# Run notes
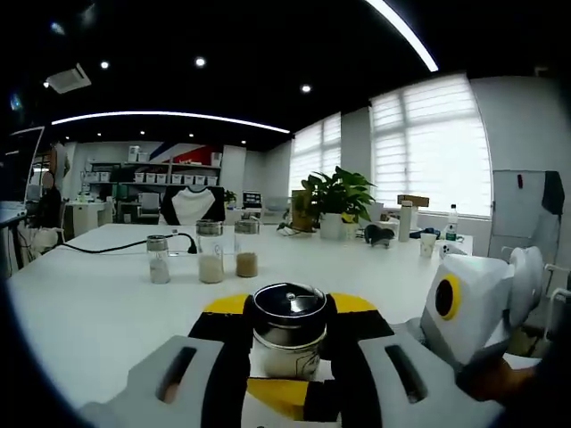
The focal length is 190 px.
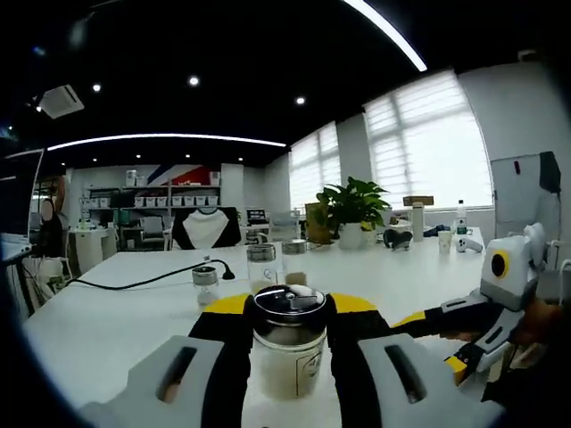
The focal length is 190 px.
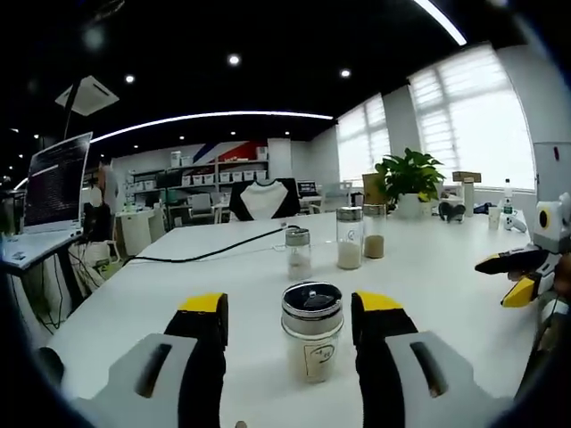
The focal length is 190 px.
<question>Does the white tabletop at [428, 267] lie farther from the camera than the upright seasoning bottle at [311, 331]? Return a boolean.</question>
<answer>true</answer>
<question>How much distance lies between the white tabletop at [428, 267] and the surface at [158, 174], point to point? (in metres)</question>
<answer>I get 4.124m.</answer>
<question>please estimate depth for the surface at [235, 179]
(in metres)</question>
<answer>It's roughly 4.772m from the lens.</answer>
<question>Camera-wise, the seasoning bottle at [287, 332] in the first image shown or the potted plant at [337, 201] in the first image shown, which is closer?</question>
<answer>Looks like the seasoning bottle.</answer>
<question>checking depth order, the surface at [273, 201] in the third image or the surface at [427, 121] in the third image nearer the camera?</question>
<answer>The surface at [273, 201] in the third image is in front.</answer>
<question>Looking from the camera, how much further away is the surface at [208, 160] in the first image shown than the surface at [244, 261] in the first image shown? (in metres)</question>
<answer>Roughly 4.413m.</answer>
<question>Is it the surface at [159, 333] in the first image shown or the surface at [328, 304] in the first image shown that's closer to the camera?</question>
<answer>The surface at [328, 304] in the first image shown is the nearer one.</answer>
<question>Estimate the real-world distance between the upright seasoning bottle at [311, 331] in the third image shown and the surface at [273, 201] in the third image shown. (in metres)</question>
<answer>They're about 1.138m apart.</answer>
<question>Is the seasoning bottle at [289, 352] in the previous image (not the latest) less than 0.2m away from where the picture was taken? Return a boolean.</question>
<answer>true</answer>
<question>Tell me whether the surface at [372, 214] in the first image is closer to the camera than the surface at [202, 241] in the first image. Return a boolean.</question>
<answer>false</answer>
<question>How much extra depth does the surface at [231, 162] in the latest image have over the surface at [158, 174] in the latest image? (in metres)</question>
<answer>Depth difference is 1.756m.</answer>
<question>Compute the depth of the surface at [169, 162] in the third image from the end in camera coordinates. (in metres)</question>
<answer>Maybe 4.046m.</answer>
